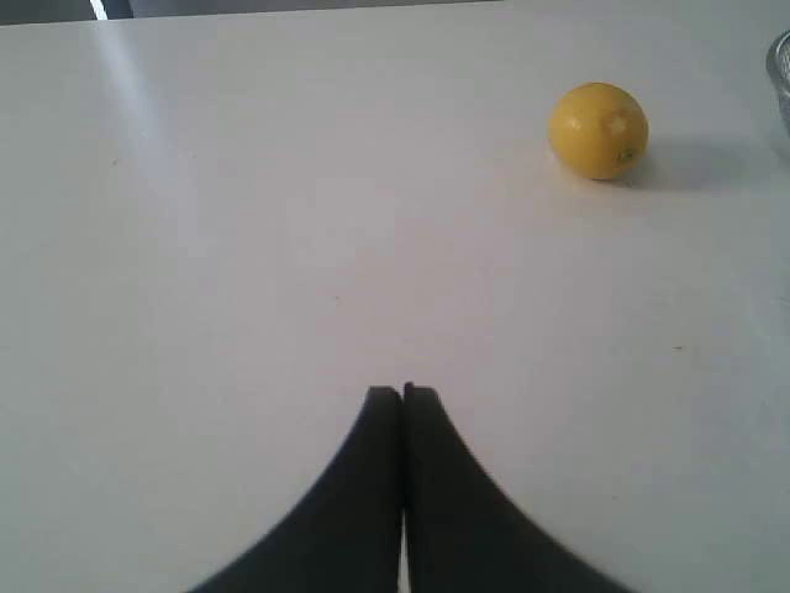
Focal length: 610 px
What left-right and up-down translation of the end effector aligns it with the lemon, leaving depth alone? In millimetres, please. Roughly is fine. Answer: right: 124 mm / up: 20 mm
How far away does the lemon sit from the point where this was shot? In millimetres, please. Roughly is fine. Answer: 373 mm
